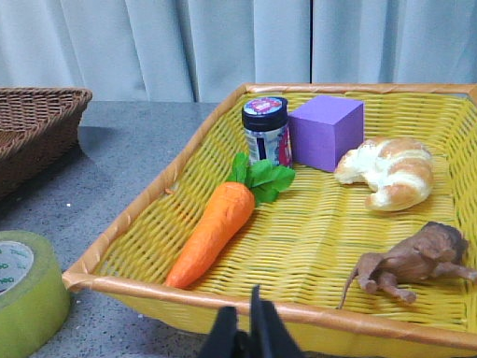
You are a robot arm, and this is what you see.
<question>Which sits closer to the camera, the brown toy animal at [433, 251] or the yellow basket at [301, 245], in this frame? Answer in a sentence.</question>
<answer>The brown toy animal is in front.</answer>
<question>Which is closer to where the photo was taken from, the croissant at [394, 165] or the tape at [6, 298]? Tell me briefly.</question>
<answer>The tape, I think.</answer>
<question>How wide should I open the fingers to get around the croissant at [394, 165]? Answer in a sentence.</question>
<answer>That'd be about 9.6 centimeters.</answer>
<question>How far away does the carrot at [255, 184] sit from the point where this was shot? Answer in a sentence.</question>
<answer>It's about 46.4 centimeters away.</answer>
